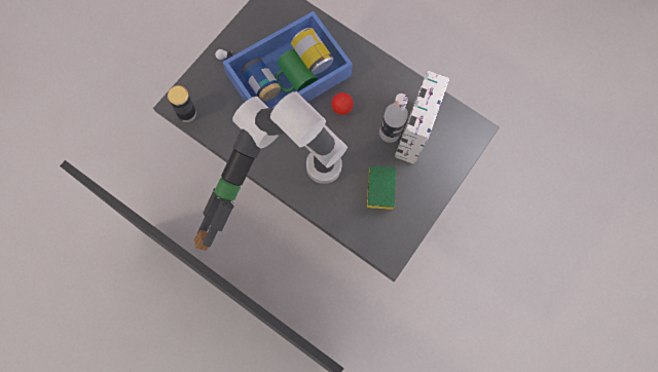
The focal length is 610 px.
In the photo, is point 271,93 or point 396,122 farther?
point 271,93

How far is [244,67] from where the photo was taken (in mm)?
1705

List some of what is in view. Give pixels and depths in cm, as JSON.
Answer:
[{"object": "sponge", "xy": [381, 187], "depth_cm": 165.6}, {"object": "jar", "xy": [260, 79], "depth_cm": 168.6}, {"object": "can", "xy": [182, 104], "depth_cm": 160.3}]

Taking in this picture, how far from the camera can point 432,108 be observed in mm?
1532

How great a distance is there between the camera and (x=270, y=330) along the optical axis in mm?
2199

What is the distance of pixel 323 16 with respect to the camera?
1.829 m

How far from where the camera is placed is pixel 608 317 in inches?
88.63

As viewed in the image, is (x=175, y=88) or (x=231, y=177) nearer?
(x=231, y=177)

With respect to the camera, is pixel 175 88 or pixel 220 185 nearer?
pixel 220 185

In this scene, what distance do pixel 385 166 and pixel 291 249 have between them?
73.5 cm

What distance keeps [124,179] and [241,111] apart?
4.036 feet

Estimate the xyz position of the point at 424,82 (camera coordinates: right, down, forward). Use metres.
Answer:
(0.242, -0.263, 1.551)

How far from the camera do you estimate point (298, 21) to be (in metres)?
1.738

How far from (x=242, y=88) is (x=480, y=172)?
1.119 m

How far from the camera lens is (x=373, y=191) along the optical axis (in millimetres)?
1652

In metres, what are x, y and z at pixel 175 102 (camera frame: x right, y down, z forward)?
(-0.398, -0.217, 1.593)

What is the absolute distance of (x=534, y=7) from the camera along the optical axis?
2.607 m

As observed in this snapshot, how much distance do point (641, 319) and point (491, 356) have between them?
58.4 centimetres
